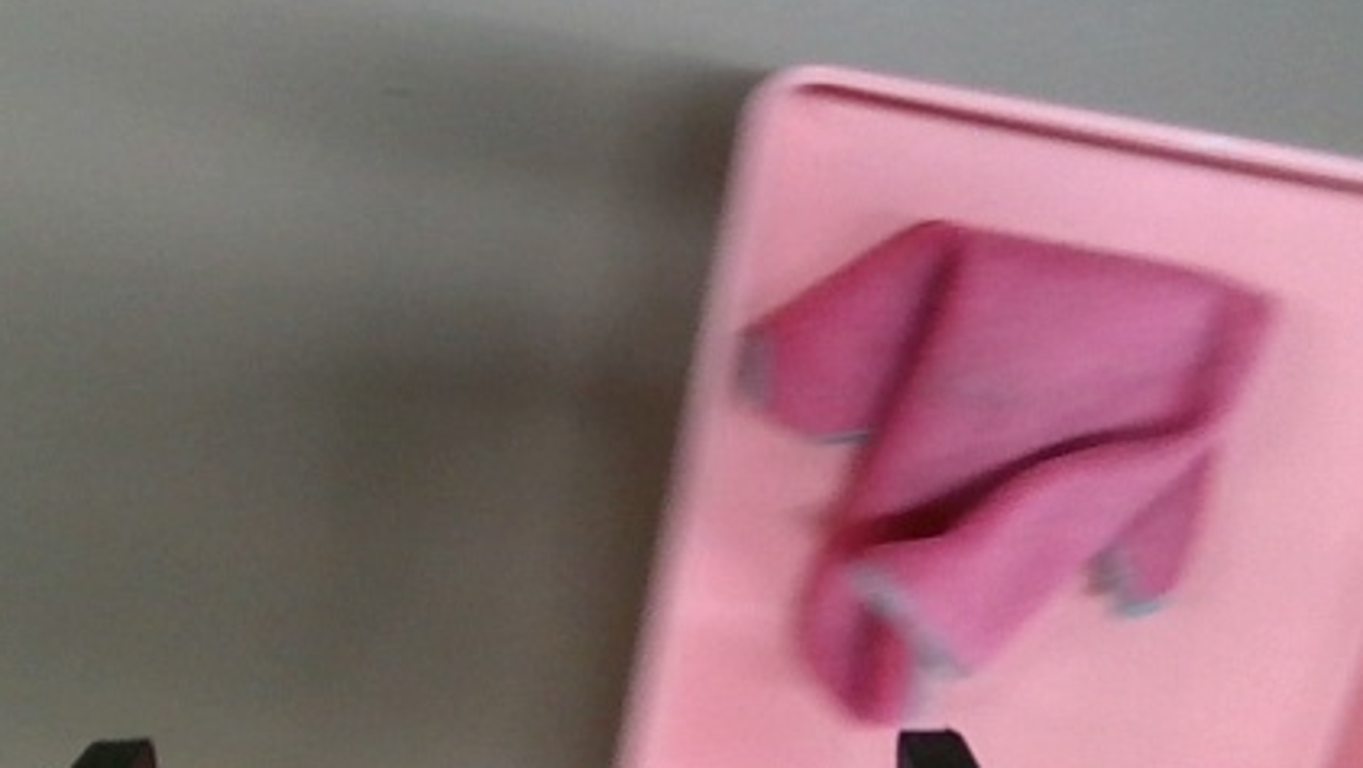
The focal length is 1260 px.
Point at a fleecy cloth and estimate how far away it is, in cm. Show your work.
Pixel: (1037, 390)
Opposite edges: (836, 504), (1266, 308)
Apparent span = sqrt((1266 - 836)^2 + (504 - 308)^2) = 473 px
True span ≈ 14.0 cm
Distance = focal length * true span / apparent span = 1260 * 14.0 / 473 = 37.3 cm
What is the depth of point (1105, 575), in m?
0.40
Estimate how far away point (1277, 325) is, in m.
0.38
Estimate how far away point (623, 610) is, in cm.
42.3
